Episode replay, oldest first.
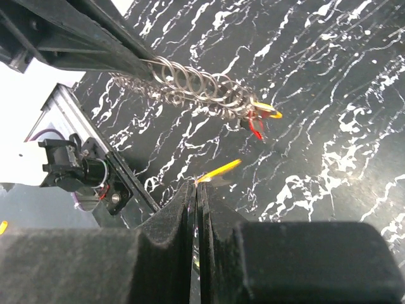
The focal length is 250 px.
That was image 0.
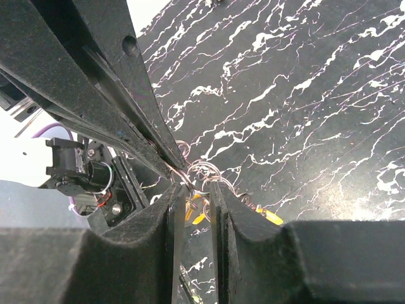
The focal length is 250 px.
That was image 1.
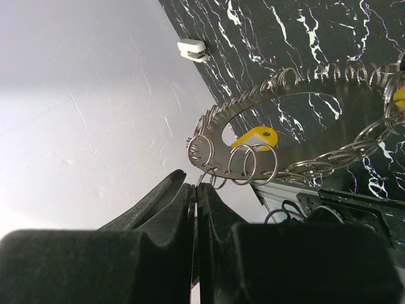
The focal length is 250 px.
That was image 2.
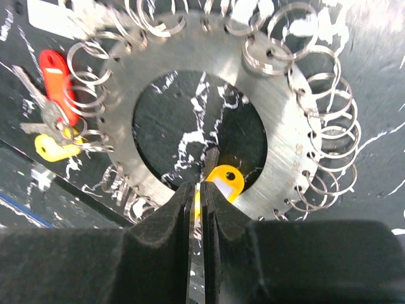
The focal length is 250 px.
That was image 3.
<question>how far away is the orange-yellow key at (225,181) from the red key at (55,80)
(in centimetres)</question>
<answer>~12.6 cm</answer>
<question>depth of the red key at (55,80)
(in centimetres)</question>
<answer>~15.9 cm</answer>
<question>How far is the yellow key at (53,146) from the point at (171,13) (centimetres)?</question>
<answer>~13.6 cm</answer>
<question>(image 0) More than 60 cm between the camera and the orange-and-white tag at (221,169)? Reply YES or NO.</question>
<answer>NO</answer>
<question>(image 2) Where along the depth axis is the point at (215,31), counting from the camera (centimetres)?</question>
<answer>~49.5 cm</answer>
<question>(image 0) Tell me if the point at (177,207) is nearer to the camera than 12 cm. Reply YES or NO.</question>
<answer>YES</answer>
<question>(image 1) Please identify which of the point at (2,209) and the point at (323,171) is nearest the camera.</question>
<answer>the point at (323,171)</answer>
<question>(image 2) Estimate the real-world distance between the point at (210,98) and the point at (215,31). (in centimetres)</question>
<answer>~23.3 cm</answer>
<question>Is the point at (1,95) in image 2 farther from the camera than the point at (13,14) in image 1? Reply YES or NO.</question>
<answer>YES</answer>
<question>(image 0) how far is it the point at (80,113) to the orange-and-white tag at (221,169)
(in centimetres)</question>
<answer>~41.7 cm</answer>
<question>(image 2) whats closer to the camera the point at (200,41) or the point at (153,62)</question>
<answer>the point at (200,41)</answer>
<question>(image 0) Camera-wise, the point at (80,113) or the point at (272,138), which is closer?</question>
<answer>the point at (272,138)</answer>
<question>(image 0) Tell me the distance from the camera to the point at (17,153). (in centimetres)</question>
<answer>~39.0 cm</answer>
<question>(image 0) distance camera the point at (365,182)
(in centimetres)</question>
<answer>~33.7 cm</answer>
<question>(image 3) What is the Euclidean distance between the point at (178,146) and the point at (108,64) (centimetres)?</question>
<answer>~6.4 cm</answer>
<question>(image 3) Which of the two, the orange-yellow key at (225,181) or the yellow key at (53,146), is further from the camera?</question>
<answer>the yellow key</answer>
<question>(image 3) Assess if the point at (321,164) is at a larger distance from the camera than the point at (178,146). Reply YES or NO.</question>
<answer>NO</answer>
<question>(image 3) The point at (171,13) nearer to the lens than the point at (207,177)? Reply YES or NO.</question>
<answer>YES</answer>
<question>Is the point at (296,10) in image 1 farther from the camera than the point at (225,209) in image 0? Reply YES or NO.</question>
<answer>YES</answer>
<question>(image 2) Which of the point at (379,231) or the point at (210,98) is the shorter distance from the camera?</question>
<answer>the point at (379,231)</answer>
